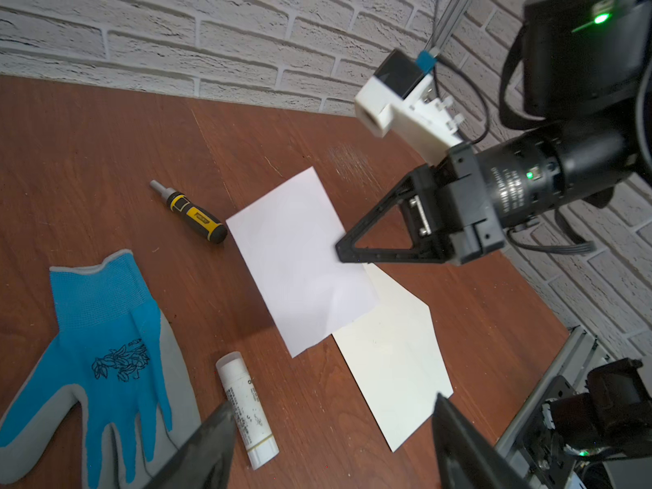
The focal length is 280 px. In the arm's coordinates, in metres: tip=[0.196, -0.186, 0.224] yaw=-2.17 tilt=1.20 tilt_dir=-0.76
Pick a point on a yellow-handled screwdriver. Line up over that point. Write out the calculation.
Yellow-handled screwdriver: at (202, 221)
Where the gripper would land: (240, 470)
Error right in the image: about -0.101 m
Error up in the image: about 0.234 m
Image right, in the arm's axes = (cos(yaw), sin(yaw)) = (cos(-2.17), sin(-2.17)) = (-0.564, -0.826)
Image up, in the arm's axes = (-sin(yaw), cos(yaw)) = (0.826, -0.564)
Move = error right * image right + error up * image up = -0.101 * (-0.564, -0.826) + 0.234 * (0.826, -0.564) = (0.250, -0.049) m
New position = tip + move = (0.196, -0.186) + (0.250, -0.049) = (0.446, -0.235) m
Length of the move = sqrt(0.250^2 + (-0.049)^2) = 0.255 m
Lined up already (within 0.02 m)? 0.255 >= 0.02, so no
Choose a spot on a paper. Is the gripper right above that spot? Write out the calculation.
Paper: at (319, 292)
Where the gripper would land: (240, 470)
Error right in the image: about 0.024 m
Error up in the image: about 0.103 m
Image right, in the arm's axes = (cos(yaw), sin(yaw)) = (cos(-2.17), sin(-2.17)) = (-0.564, -0.826)
Image up, in the arm's axes = (-sin(yaw), cos(yaw)) = (0.826, -0.564)
Move = error right * image right + error up * image up = 0.024 * (-0.564, -0.826) + 0.103 * (0.826, -0.564) = (0.072, -0.078) m
New position = tip + move = (0.196, -0.186) + (0.072, -0.078) = (0.268, -0.264) m
Length of the move = sqrt(0.072^2 + (-0.078)^2) = 0.106 m
Lined up (within 0.02 m)? 0.106 >= 0.02, so no
